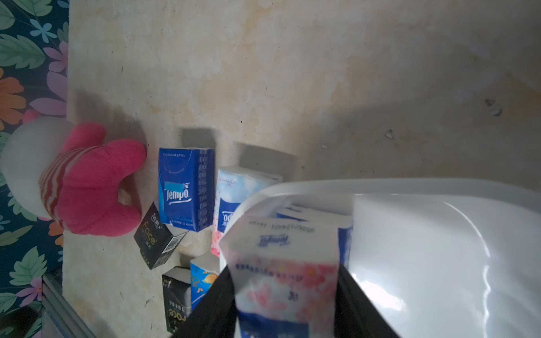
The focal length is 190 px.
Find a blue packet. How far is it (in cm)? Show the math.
Position in the image: (184, 166)
Edge pixels: (186, 148), (186, 229)
Size in the image = 229 - 148 = 81 px
True size: about 7.0 cm
Distance = focal length * true size / size in the image = 190 * 7.0 / 81 = 16.4 cm
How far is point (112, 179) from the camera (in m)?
0.20
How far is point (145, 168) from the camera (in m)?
0.24
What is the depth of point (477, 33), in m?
0.11
